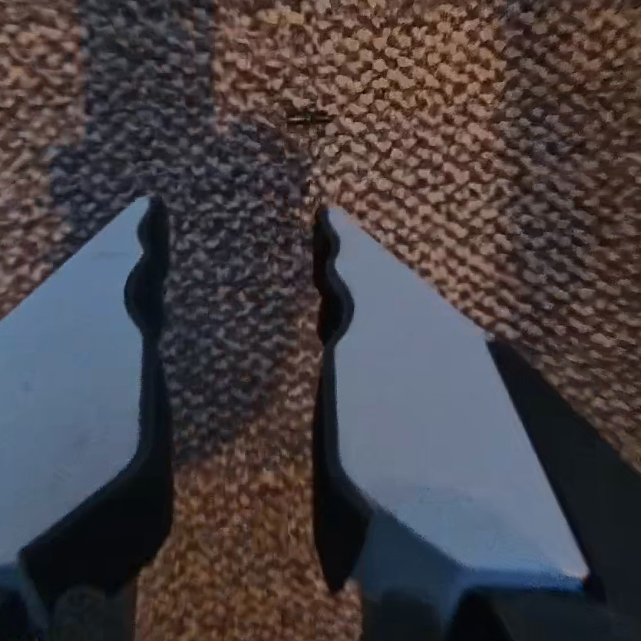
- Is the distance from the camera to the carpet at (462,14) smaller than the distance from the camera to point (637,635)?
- No
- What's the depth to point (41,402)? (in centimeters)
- 7.9cm.
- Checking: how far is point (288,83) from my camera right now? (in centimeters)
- About 23.9cm.
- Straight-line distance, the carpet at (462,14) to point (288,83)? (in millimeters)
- roughly 72mm
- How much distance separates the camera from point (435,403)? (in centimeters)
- Its depth is about 8.7cm.
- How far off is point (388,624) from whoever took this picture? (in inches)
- 2.4in from the camera.
